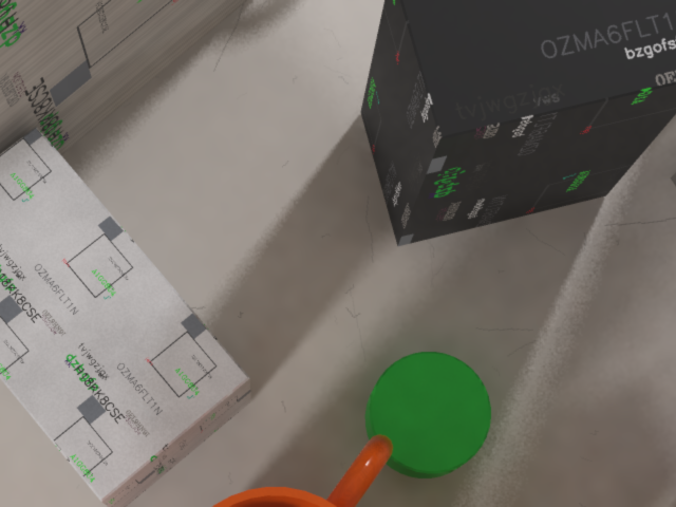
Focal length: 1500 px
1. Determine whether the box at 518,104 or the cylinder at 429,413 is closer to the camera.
the box
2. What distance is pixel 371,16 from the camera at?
about 682 mm
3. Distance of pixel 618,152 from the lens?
about 593 mm
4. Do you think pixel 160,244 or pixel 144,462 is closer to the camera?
pixel 144,462
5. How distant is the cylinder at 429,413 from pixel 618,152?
about 130 mm
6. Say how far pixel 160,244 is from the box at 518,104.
about 203 mm
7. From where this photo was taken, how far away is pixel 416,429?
about 614 mm
